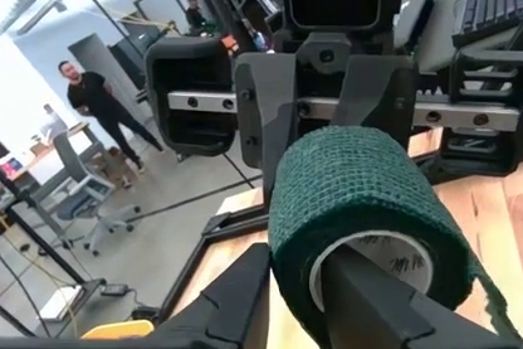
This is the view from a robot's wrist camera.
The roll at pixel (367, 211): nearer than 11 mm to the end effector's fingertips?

No.

